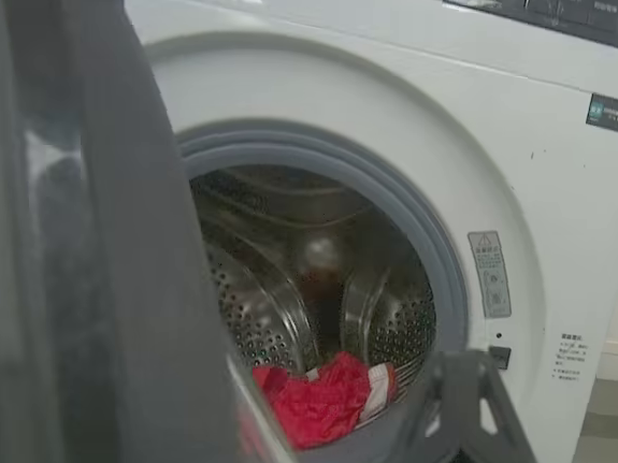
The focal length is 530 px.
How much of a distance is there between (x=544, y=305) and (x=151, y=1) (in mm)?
370

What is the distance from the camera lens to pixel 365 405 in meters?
0.532

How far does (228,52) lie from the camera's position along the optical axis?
411mm

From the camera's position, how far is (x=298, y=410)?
0.546m

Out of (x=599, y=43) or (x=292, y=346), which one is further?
(x=292, y=346)

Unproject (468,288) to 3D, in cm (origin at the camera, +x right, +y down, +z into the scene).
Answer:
(13.2, 4.8, 42.6)

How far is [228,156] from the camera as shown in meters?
0.431

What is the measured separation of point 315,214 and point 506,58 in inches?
14.70

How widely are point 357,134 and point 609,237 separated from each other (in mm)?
222

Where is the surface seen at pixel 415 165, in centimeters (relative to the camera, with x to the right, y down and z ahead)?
(8.3, -5.2, 41.2)

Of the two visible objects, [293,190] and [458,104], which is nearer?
[458,104]

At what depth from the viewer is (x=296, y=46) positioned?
401 mm

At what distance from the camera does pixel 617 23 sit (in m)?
0.359

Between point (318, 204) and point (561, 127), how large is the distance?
37.2 centimetres

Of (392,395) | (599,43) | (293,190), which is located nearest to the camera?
(599,43)

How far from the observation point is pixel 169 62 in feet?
1.360

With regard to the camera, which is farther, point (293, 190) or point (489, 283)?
point (293, 190)

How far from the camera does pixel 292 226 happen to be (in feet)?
2.356

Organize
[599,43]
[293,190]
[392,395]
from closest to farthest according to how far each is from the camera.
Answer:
1. [599,43]
2. [392,395]
3. [293,190]

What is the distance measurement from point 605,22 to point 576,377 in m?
0.293

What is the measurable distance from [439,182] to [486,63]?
0.316 ft

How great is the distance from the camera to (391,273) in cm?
71.9

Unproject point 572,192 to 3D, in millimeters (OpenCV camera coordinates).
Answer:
(207, -33, 386)
